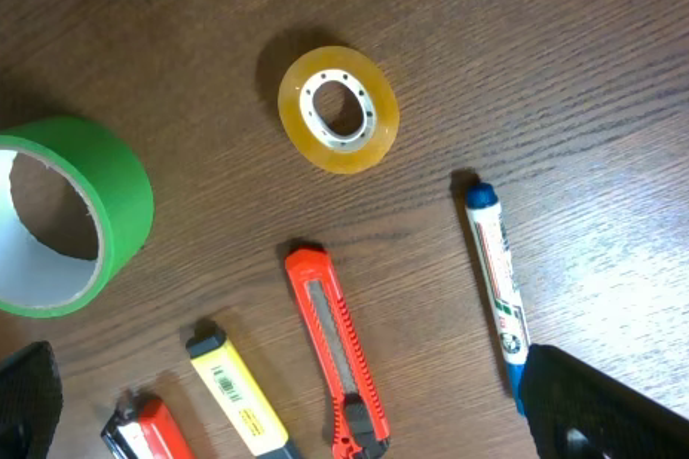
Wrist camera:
Operator: If I tell you to grab whichever is farther right in the image, which do you take, the red cutter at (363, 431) or the green tape roll at (39, 282)?
A) the red cutter
B) the green tape roll
Robot: A
Operator: To wedge a folded napkin into the gap between the smaller yellow tape roll at (339, 153) and the green tape roll at (39, 282), which side of the smaller yellow tape roll at (339, 153) should it go against, from the camera's view: left or right?
A) left
B) right
Robot: A
Operator: After a quarter turn clockwise of the image, which of the green tape roll at (39, 282) or the smaller yellow tape roll at (339, 153) lies closer to the right edge?
A) the green tape roll
B) the smaller yellow tape roll
Robot: B
